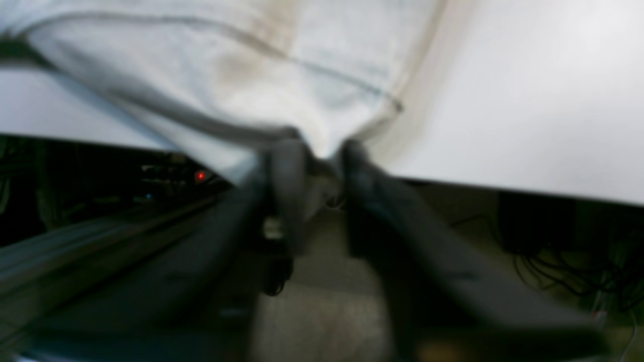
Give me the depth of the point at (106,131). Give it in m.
0.144 metres.
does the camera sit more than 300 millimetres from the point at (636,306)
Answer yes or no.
Yes.
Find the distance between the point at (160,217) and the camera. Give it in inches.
12.9 inches.
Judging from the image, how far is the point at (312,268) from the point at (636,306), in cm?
98.3 centimetres.
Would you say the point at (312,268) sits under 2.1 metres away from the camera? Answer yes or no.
Yes.
